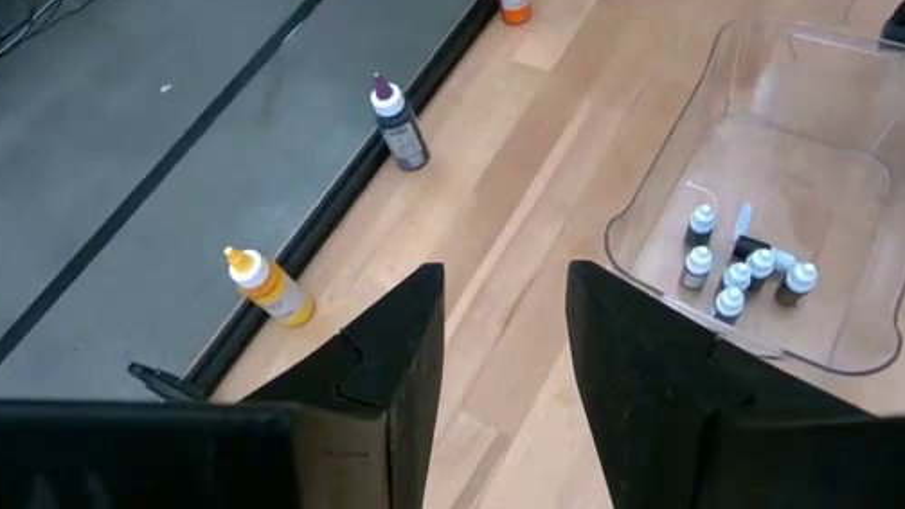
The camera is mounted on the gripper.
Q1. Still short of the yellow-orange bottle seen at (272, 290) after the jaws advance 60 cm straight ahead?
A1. no

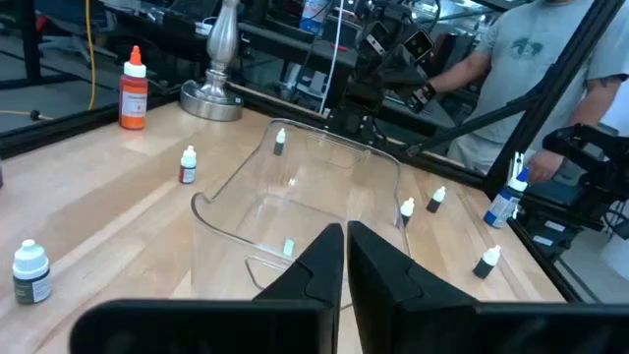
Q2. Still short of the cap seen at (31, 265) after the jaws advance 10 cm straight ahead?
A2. no

